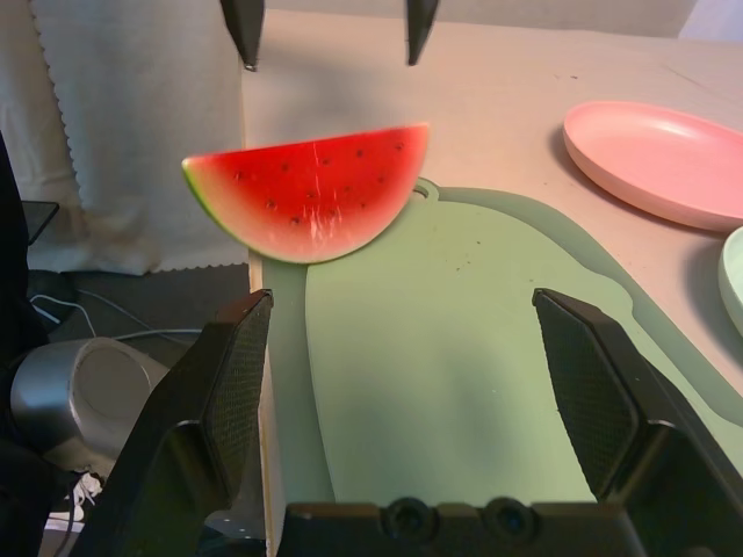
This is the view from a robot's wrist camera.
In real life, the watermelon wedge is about 0.11 meters long.
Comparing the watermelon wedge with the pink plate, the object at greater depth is the pink plate.
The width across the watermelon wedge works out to 0.07 meters.
